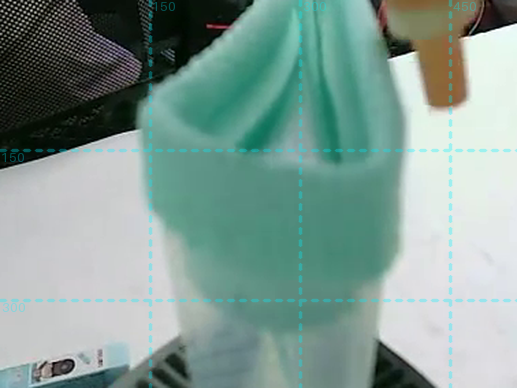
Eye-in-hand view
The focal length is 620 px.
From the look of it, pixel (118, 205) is 424 mm from the camera.
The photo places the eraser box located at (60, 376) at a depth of 291 mm.
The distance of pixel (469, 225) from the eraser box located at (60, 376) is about 250 mm.
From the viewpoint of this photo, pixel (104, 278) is 366 mm away.
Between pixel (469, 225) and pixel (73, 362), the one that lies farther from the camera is pixel (469, 225).
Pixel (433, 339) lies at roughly 309 mm from the camera.
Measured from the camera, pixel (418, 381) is 102 mm away.
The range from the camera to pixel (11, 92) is 690 mm.
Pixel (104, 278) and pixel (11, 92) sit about 403 mm from each other.
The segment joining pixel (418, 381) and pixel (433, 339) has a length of 220 mm.
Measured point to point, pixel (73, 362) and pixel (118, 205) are 146 mm apart.
